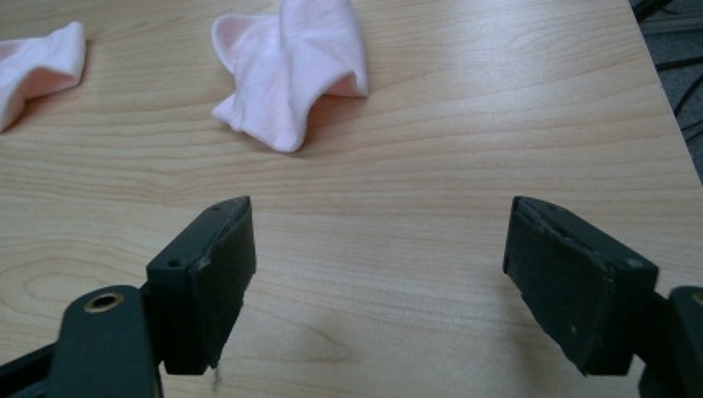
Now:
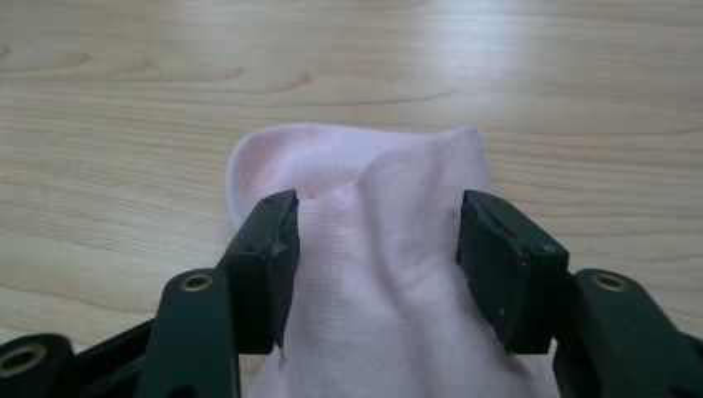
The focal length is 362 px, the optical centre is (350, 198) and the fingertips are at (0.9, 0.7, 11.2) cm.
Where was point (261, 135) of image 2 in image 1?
[232, 19]
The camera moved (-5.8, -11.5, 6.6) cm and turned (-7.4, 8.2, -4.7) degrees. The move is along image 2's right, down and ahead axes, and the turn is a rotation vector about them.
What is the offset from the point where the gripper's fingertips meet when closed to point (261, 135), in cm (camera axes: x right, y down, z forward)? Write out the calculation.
In image 1: (232, 19)
Lens distortion: small
Without the rotation = (232, 19) rotated by (7.4, -8.2, 4.7) degrees = (179, -70)
Parallax in y = -70 - 135 = -205 px
Pixels from centre = -70 - 198 = -268 px
Depth = (focal length × move down - pixels from centre × move ahead) / parallax = (362 × (-11.5) - (-268) × 6.6) / (-205) = (-4163 - (-1768.8)) / (-205) = -2394.2 / (-205) = 11.7 cm
Right of the camera = (x - centre x) × depth / focal length = (261 - 350) × 11.7 / 362 = -2.9 cm
Down from the camera = (y - centre y) × depth / focal length = (135 - 198) × 11.7 / 362 = -2.0 cm
From the fingertips = (right, down, depth) - fingertips = (-2.9, -2.0, 11.7) - (0.9, 0.7, 11.2) = (-3.8, -2.7, 0.5) cm
Would the fingertips close on that exact spot? no
